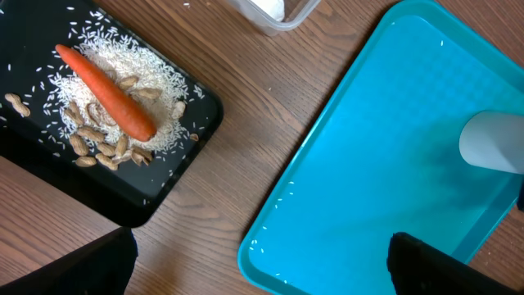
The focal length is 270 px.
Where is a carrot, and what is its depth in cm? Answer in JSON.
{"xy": [124, 110], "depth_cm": 27.7}
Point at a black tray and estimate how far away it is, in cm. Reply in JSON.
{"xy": [124, 193], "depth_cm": 32.8}
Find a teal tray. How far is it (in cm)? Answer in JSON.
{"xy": [379, 179], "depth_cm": 35.3}
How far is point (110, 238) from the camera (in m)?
0.08
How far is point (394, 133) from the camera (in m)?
0.34
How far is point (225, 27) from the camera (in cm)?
30.0
